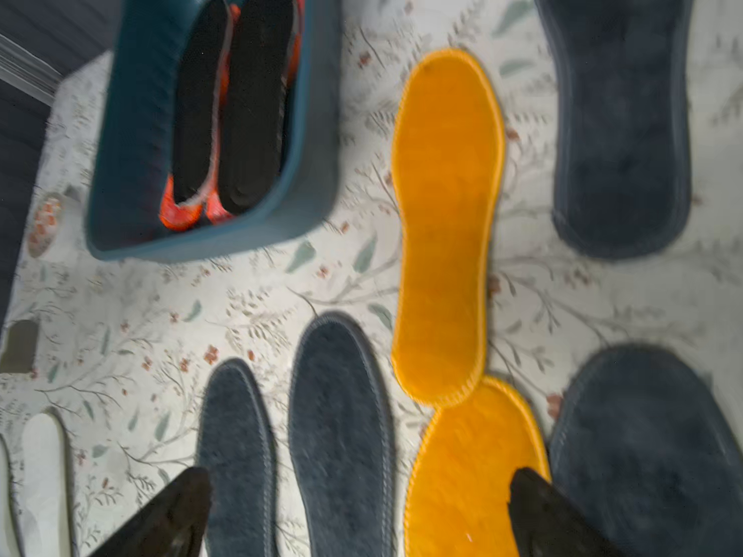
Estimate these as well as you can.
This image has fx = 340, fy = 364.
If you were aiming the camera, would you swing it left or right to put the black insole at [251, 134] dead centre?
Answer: left
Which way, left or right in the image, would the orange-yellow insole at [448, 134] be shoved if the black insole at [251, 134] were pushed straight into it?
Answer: right
